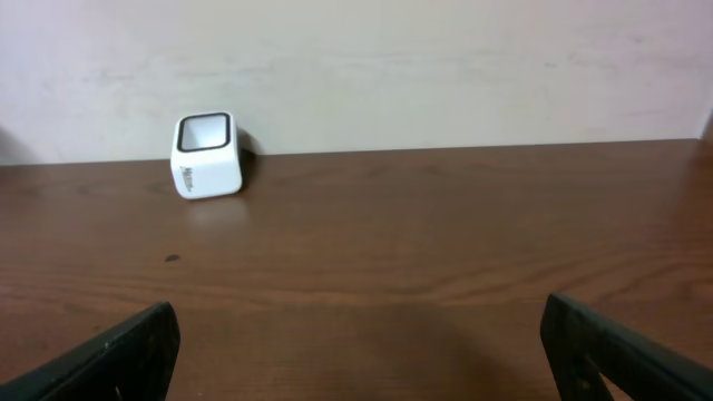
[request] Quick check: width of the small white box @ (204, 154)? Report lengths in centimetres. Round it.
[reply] 8 centimetres.
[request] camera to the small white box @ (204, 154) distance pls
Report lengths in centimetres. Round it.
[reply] 47 centimetres.
